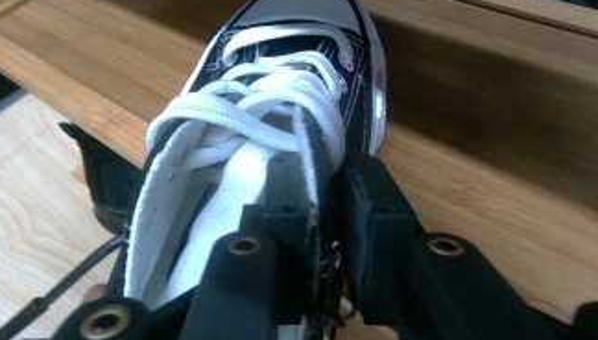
Quick one: depth of the surface at [508, 233] (millimeters)?
Answer: 164
What's the camera's distance to the surface at [357, 231] (millimeters)?
Answer: 86
At what distance from the camera does the surface at [82, 174] appear (millimeters)?
Answer: 424
Based on this photo, what's the distance between the surface at [397, 313] and the surface at [390, 250] (millimeters)?
Answer: 13
Find the distance between the surface at [117, 200] and the camera. (in millimeters)
Answer: 332
Give the depth of the surface at [397, 313] relative to the camera. (in millimeters)
Answer: 82
How far off is the surface at [357, 231] from the surface at [508, 233] (millimeters)?
Answer: 106
Which of these is closer to the viewer: the surface at [390, 250] or the surface at [550, 82]?
Answer: surface at [390, 250]
